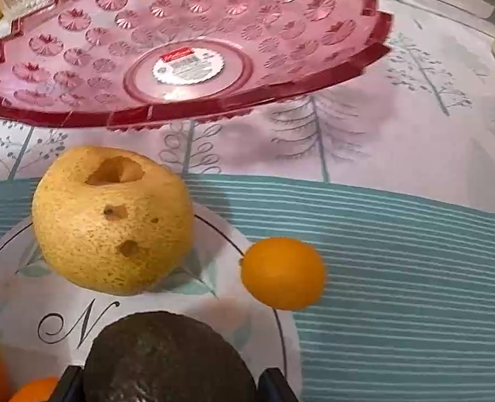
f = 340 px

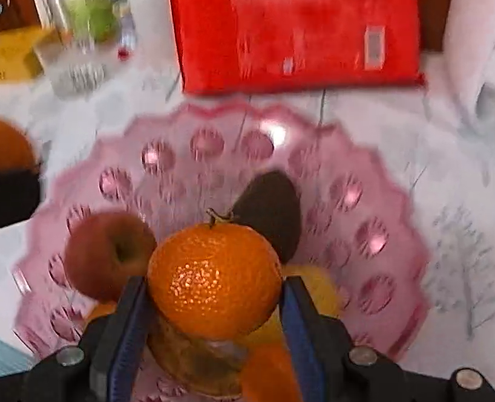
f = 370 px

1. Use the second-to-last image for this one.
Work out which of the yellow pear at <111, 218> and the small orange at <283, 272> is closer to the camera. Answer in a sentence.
Measured from the camera, the closer of the yellow pear at <111, 218> and the small orange at <283, 272> is the yellow pear.
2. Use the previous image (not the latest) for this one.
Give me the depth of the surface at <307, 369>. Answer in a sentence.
The estimated depth of the surface at <307, 369> from the camera is 13.5 cm.
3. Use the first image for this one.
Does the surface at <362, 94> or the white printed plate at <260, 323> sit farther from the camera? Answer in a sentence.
Seen from the camera, of the surface at <362, 94> and the white printed plate at <260, 323> the further one is the surface at <362, 94>.
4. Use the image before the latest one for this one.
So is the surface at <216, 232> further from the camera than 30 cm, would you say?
no
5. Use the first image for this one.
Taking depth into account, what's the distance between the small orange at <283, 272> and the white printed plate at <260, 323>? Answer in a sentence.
Taking depth into account, the small orange at <283, 272> and the white printed plate at <260, 323> are 3.1 cm apart.
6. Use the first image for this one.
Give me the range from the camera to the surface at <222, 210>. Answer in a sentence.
The distance between the lens and the surface at <222, 210> is 18.0 cm.
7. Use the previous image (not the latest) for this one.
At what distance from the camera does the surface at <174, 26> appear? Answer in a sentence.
The z-distance from the camera to the surface at <174, 26> is 28.0 cm.
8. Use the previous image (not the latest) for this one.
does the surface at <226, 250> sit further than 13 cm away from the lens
yes
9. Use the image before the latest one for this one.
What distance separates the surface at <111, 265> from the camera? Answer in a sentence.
Measured from the camera, the surface at <111, 265> is 11.3 cm away.
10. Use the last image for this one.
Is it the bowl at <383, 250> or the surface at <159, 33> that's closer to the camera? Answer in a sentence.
Of the bowl at <383, 250> and the surface at <159, 33>, the one in front from the camera's view is the bowl at <383, 250>.
